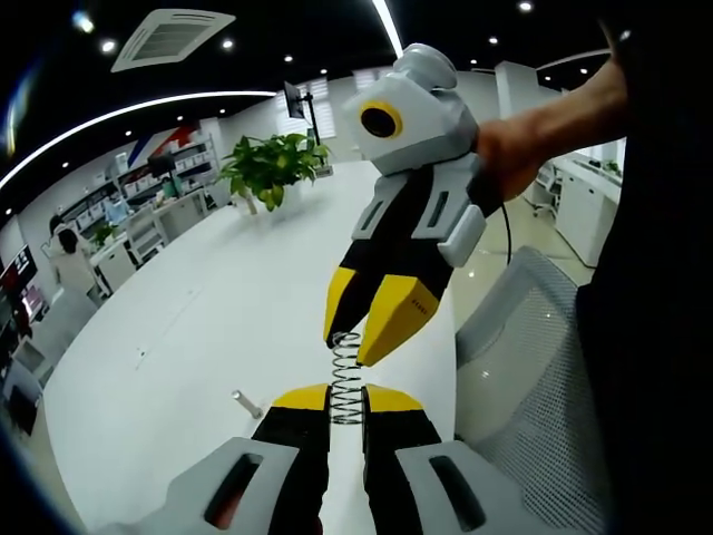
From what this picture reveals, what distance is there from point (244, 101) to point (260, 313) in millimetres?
7368

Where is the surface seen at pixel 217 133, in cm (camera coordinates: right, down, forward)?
(-397.0, -432.4, 523.1)

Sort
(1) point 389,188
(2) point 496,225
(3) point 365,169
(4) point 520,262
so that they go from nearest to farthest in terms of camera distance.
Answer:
1. (1) point 389,188
2. (4) point 520,262
3. (3) point 365,169
4. (2) point 496,225

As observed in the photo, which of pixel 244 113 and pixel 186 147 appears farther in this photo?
pixel 244 113

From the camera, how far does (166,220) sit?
85.49 inches

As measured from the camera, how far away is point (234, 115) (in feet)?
17.025

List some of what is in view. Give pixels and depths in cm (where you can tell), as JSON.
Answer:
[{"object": "spring", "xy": [348, 380]}, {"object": "grey chair", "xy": [524, 369], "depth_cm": 20.0}]

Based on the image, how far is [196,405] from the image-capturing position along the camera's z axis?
26.0cm

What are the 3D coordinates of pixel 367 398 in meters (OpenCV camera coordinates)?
(0.007, 0.051, 0.091)

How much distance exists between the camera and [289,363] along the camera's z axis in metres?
0.318

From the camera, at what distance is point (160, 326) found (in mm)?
418

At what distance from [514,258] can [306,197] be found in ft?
3.103

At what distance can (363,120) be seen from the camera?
0.405 feet

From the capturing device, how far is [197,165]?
4.807 m

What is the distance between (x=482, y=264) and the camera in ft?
5.799

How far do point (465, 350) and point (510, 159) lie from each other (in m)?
0.261

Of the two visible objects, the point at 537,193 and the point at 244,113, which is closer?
the point at 537,193

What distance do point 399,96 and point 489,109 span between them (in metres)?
5.655
